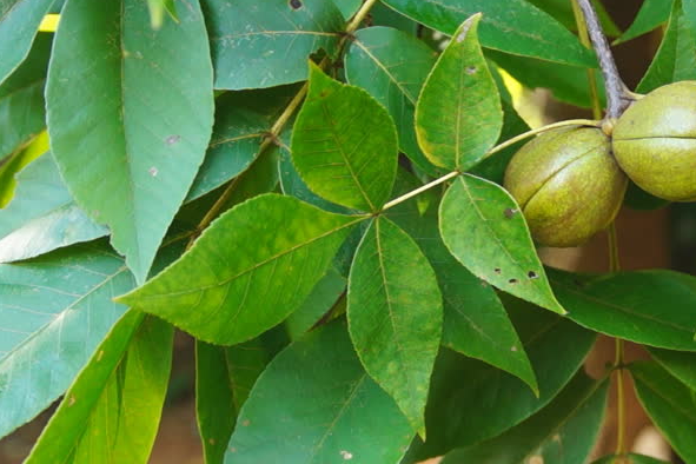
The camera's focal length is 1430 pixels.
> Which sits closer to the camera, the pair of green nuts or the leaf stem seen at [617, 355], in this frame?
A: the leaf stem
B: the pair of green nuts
B
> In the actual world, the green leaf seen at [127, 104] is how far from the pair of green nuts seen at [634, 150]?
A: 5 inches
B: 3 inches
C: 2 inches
A
